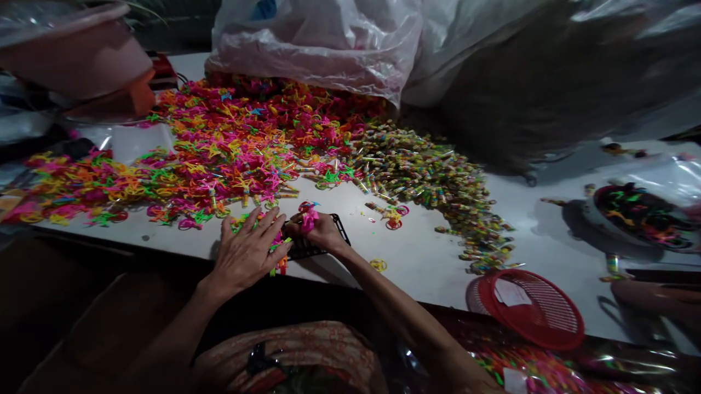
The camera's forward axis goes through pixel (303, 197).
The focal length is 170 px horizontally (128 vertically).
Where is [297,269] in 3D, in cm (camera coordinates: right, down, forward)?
(-1.1, 18.5, 33.9)

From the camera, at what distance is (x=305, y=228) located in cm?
29.2

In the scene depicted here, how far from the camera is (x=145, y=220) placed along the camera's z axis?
1.254 ft

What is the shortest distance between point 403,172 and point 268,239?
0.39m

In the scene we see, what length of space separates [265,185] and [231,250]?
215 mm

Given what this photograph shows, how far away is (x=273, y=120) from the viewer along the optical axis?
1.615 ft

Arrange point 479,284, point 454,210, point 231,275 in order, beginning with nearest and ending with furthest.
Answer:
point 231,275, point 479,284, point 454,210

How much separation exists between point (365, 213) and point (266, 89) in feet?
1.83

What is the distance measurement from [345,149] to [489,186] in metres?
0.42

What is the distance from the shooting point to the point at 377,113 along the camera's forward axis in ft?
1.70

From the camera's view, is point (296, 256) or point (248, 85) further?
point (248, 85)

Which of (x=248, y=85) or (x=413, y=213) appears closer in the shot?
(x=413, y=213)

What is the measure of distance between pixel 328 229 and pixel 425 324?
215mm

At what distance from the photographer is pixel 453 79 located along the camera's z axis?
44.8 cm

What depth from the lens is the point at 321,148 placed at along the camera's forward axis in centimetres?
49.8

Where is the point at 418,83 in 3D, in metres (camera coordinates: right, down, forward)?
(0.337, -0.442, 0.509)

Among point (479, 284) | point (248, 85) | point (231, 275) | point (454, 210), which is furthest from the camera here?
point (248, 85)

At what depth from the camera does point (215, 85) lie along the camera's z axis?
57.0 cm

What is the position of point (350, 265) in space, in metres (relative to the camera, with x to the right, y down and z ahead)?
(0.074, 0.142, 0.275)

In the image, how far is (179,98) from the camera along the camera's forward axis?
1.899 feet

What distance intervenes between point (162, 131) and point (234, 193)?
35.8 centimetres

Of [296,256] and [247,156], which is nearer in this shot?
[296,256]

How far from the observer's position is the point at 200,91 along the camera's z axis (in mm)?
569
